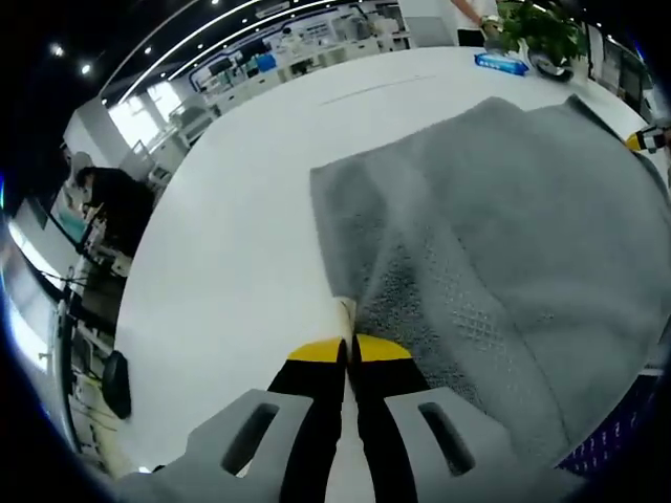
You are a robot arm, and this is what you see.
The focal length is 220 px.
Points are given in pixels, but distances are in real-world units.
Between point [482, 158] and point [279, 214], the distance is 21 centimetres.
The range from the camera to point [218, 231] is 24 centimetres.
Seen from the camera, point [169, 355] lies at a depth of 15 centimetres.
